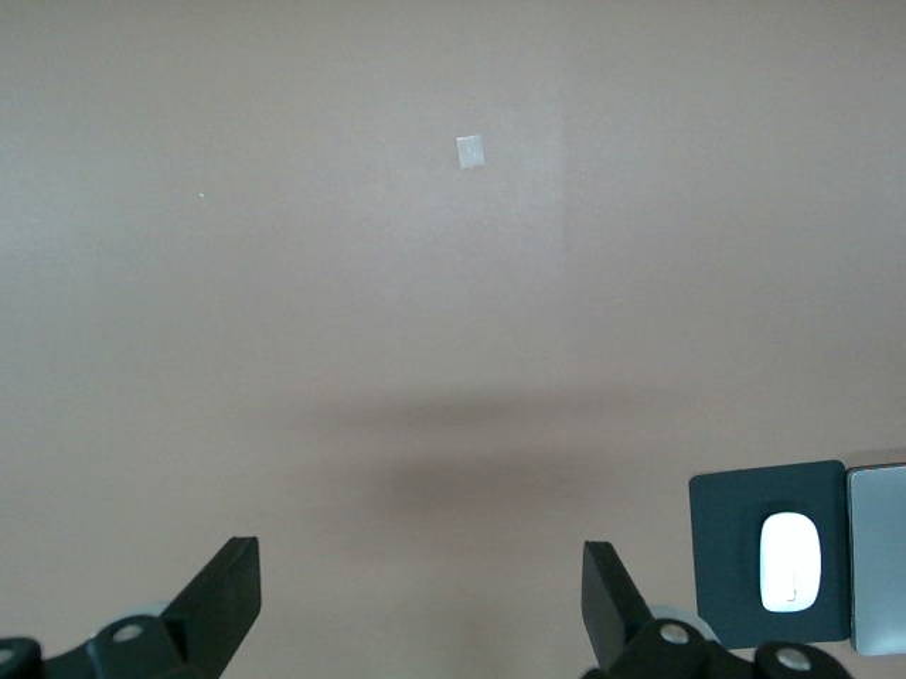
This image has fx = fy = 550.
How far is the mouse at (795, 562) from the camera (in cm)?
55.9
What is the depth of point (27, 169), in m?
0.563
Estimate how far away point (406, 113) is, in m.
0.540
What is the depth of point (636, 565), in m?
0.594
